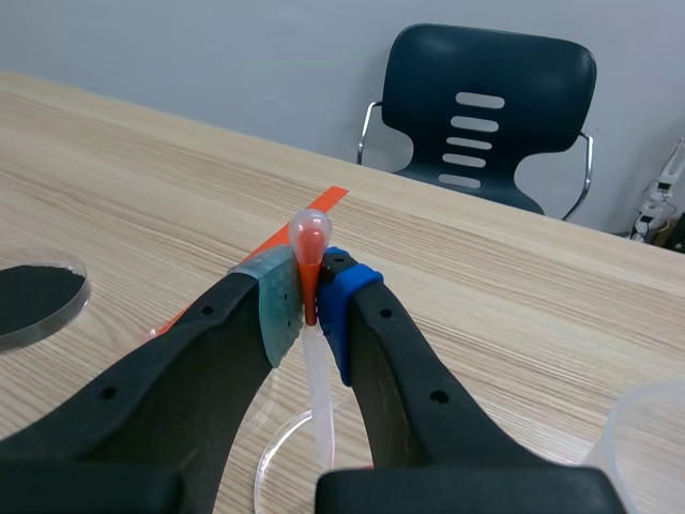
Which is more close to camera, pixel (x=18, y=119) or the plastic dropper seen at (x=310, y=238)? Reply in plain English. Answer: Of pixel (x=18, y=119) and the plastic dropper seen at (x=310, y=238), the camera is closer to the plastic dropper seen at (x=310, y=238).
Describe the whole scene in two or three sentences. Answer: A light wood-grain table holds a round clear dish with black contents on the left, another clear round dish near the front, and a translucent container on the right. A strip of orange-red tape runs across the tabletop. Behind the table are a dark chair with metal armrests and a plain pale wall.
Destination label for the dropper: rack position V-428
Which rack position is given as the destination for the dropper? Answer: The dropper should go to rack position V-428.
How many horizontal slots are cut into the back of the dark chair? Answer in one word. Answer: Five
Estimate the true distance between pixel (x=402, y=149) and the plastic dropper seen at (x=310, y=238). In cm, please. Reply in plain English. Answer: The 3D distance between pixel (x=402, y=149) and the plastic dropper seen at (x=310, y=238) comes to 101.3 centimetres.
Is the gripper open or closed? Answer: The gripper is closed around a plastic dropper.
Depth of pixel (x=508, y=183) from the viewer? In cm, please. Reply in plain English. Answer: In camera coordinates, pixel (x=508, y=183) has a depth of 101.0 centimetres.
